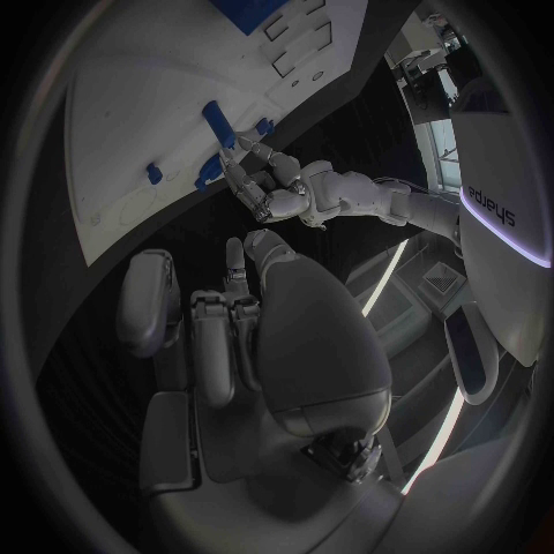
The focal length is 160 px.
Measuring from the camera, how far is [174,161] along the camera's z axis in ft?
0.45

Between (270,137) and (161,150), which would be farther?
(270,137)

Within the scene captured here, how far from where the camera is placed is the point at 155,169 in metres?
0.11

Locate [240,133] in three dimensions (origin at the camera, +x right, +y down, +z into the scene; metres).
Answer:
(-0.055, -0.195, 0.219)

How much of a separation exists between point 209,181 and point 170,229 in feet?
0.46

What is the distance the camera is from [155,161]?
106mm

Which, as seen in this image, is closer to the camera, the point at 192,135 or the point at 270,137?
the point at 192,135

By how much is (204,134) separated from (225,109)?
0.120 feet

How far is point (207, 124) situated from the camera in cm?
12.6

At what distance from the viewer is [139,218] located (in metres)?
0.18

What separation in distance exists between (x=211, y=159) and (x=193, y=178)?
0.04 meters

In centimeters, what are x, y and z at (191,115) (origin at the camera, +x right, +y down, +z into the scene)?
(-7.2, -11.2, 9.7)

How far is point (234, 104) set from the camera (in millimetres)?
141

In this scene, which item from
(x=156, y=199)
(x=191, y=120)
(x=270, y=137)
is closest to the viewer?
(x=191, y=120)

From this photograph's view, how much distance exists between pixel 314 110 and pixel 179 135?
1.502 ft

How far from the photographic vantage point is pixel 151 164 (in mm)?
104

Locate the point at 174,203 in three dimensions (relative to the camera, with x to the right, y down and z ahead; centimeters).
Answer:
(-20.8, -12.3, 27.7)

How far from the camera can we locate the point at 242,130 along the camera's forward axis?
217 millimetres

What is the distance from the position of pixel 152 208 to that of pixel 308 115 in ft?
1.62

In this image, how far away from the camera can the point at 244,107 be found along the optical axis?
162 mm

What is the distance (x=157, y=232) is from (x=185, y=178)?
0.17 metres

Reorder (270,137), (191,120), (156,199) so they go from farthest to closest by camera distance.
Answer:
1. (270,137)
2. (156,199)
3. (191,120)
